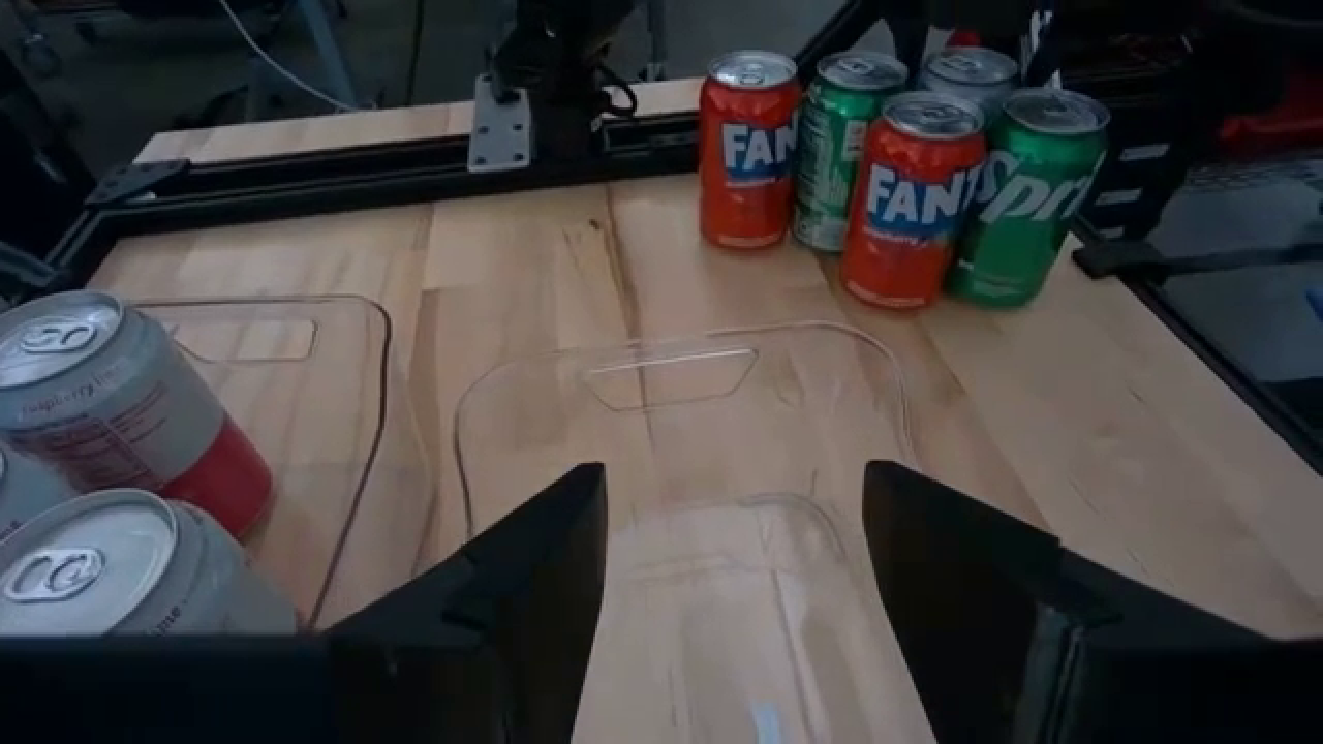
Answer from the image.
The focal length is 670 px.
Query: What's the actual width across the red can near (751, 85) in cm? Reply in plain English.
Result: 5.8 cm
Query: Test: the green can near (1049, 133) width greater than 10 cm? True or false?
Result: false
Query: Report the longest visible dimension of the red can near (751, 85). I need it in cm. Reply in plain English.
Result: About 12.4 cm.
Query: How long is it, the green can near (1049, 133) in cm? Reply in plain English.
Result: It comes to about 12.5 cm.
